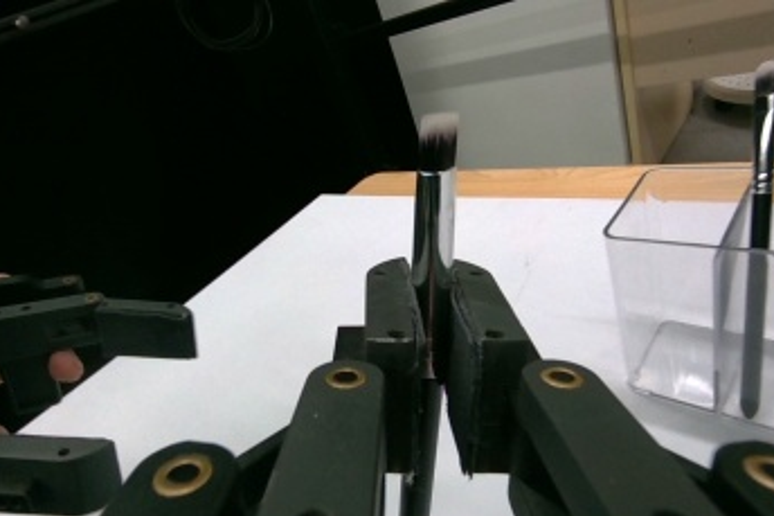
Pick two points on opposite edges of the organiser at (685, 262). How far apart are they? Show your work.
Real span: about 11.5 cm
Opposite edges: (732, 167), (732, 417)
Apparent span = 417 - 167 = 250 px
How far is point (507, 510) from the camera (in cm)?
23.2
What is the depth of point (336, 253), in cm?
51.9
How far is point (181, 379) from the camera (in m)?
0.43
